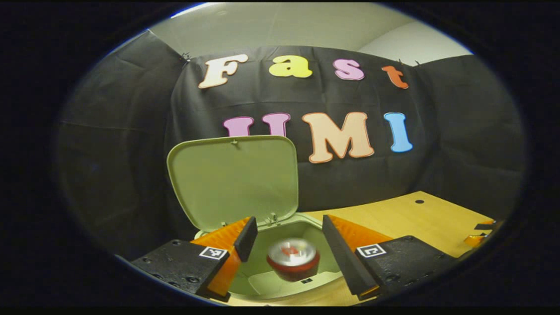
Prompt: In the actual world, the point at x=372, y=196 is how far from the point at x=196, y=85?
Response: 1.204 m

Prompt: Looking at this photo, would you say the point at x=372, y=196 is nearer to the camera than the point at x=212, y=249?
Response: No

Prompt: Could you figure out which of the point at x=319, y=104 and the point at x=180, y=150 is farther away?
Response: The point at x=319, y=104

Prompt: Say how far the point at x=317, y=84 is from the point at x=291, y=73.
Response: 0.152 m

